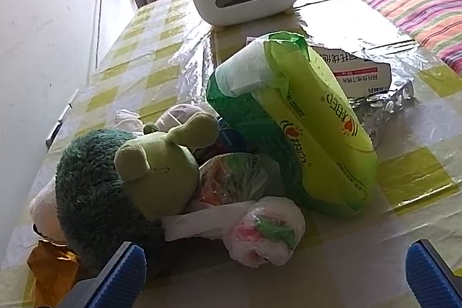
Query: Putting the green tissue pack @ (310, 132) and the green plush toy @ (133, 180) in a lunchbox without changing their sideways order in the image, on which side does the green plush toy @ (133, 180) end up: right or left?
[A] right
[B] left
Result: [B] left
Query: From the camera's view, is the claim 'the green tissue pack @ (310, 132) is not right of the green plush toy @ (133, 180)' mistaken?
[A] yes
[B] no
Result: [A] yes
